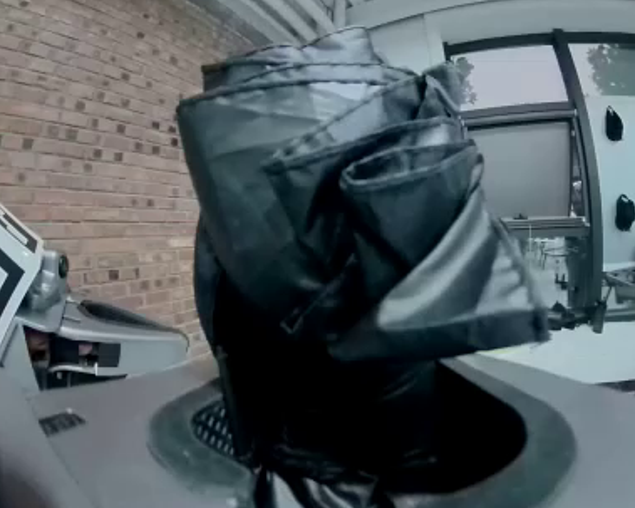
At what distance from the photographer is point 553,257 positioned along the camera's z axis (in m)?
1.342

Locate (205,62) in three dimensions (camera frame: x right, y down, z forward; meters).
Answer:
(-0.650, -1.007, 1.134)

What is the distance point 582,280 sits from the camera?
3.958 ft

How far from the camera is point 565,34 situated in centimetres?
89.3

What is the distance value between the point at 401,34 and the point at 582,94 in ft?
4.542

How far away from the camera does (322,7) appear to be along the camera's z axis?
1.410 meters

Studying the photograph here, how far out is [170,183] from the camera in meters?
1.088

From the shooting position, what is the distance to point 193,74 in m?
1.092

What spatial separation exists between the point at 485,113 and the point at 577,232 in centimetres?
105.4

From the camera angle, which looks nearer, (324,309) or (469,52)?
(324,309)

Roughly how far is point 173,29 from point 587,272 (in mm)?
2875

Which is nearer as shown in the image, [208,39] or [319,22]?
[208,39]

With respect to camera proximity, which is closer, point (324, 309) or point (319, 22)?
point (324, 309)

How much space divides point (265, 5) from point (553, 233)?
2400 mm

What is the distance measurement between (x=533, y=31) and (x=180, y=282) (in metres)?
2.842

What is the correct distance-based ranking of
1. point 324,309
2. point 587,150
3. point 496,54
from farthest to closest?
point 496,54, point 587,150, point 324,309

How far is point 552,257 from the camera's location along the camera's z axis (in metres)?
1.348

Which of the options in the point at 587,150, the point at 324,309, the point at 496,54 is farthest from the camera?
the point at 496,54

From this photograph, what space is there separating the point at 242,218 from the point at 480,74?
221.2cm

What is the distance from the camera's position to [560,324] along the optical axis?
3.948 ft

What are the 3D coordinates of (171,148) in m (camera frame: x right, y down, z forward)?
(-0.693, -0.471, 1.071)

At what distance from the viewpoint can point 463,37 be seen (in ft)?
4.366

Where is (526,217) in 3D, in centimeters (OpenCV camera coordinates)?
(144.3, -23.4, 138.4)
